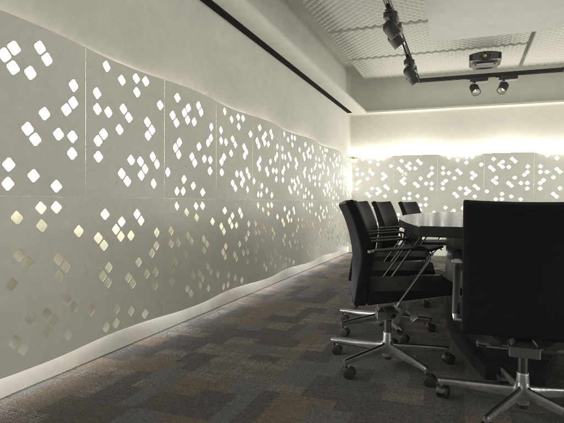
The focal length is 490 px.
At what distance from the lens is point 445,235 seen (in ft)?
6.02

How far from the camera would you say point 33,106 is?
6.14 feet

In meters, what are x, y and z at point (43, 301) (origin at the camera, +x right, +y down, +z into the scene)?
(-0.94, 0.35, 1.92)

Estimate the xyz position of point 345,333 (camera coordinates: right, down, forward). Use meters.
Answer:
(0.35, 0.67, 2.69)

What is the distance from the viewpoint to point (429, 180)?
677cm

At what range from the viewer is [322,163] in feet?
18.7

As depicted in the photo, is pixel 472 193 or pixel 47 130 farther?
pixel 472 193

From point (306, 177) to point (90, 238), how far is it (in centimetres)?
319

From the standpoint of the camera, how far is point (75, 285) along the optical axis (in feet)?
6.84

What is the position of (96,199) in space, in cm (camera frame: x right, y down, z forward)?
(-83, -6, 219)

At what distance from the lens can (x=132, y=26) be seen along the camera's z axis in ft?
8.24

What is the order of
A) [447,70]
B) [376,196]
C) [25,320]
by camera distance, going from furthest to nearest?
[376,196] → [447,70] → [25,320]

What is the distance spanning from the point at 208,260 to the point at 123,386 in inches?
50.4

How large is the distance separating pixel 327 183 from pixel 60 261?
4.11m

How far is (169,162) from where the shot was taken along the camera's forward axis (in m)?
2.74

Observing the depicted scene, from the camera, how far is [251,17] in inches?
134

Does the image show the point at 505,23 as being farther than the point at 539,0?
Yes

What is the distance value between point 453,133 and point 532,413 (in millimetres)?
5563

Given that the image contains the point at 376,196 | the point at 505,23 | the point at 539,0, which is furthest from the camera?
the point at 376,196

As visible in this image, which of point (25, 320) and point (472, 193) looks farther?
point (472, 193)

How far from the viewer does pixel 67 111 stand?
83.1 inches

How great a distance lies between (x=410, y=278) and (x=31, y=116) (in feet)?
5.74

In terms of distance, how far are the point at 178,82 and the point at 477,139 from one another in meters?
5.00
